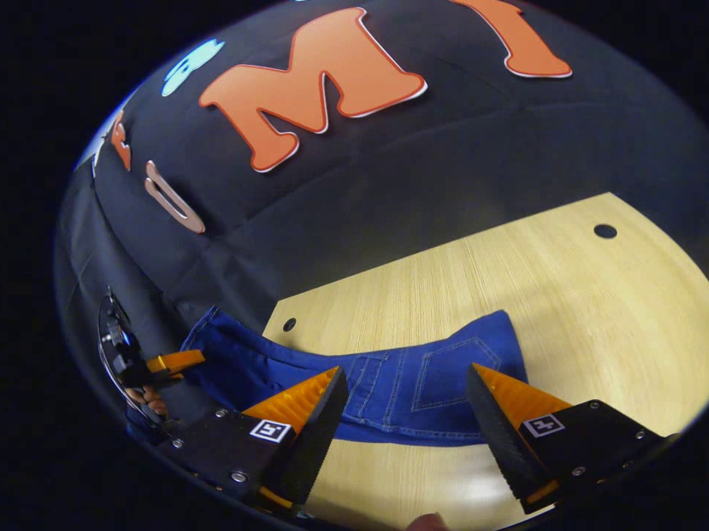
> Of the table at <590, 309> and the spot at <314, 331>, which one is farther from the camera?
the spot at <314, 331>
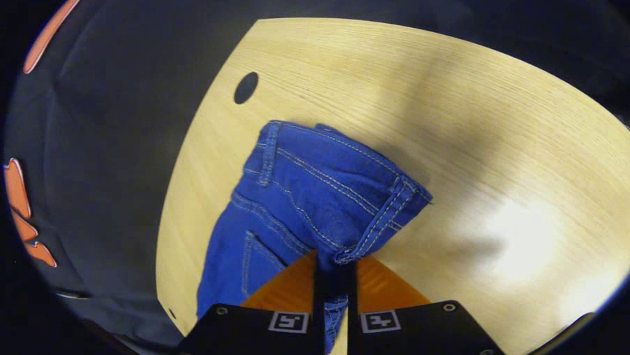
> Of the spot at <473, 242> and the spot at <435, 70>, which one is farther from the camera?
the spot at <435, 70>
